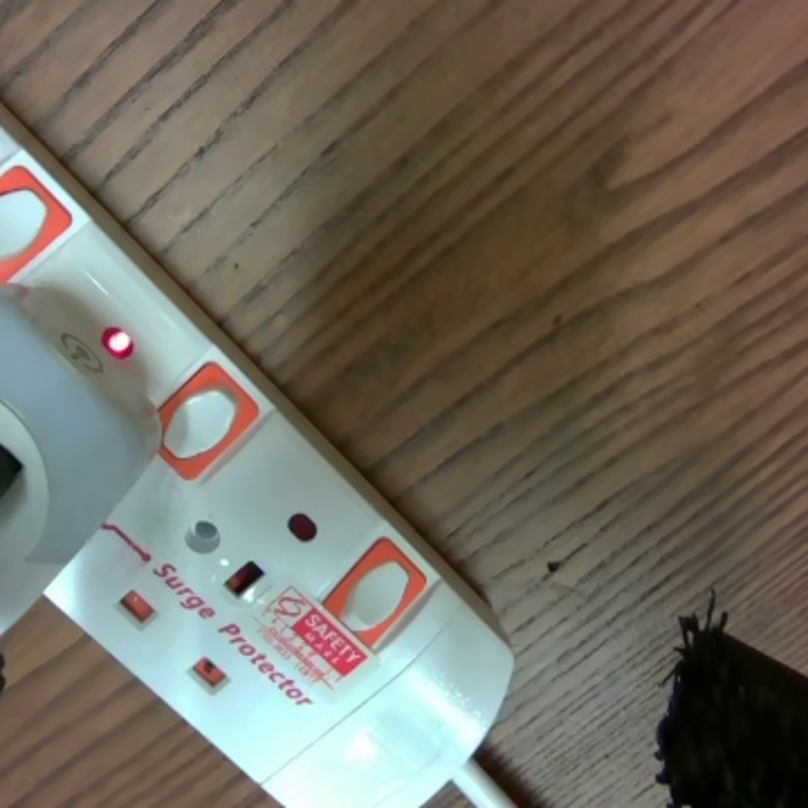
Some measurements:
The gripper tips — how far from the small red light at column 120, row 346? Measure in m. 0.082 m in a straight line.
